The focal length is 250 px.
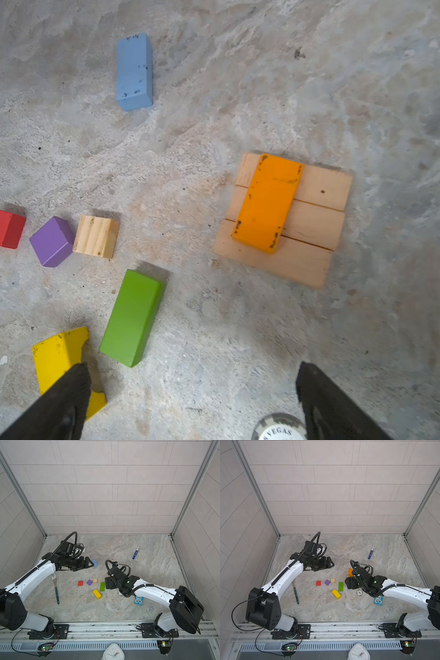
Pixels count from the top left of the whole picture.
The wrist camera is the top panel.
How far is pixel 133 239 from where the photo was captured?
0.201 metres

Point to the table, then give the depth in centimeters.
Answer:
(425, 114), 19.8 centimeters

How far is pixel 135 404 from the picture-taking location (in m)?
0.171

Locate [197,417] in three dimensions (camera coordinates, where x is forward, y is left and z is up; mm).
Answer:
(165, 16, -130)

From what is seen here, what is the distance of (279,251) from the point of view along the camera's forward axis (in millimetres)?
173

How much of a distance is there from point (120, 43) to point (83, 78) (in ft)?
0.168

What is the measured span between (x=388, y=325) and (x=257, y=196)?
114mm

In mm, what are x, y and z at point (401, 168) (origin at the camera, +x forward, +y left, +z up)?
(191, -125, 33)

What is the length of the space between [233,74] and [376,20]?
11.3 cm

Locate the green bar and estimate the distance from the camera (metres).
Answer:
(132, 318), 0.171 metres

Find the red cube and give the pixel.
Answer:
(1, 227)

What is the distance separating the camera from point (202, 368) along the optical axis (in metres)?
0.172

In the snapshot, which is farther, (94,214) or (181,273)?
(94,214)

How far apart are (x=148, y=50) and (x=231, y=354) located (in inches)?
9.97

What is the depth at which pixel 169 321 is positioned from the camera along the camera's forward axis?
18.2 cm

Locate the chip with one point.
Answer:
[279, 430]

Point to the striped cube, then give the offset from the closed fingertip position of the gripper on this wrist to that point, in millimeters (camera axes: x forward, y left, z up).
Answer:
[96,236], offset (100, 88, 43)

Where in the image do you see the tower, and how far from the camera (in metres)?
(291, 263), 0.170 metres

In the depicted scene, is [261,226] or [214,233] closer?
[261,226]

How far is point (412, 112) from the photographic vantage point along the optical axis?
19.9 centimetres

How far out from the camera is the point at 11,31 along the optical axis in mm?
275

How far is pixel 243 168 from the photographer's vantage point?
0.621ft
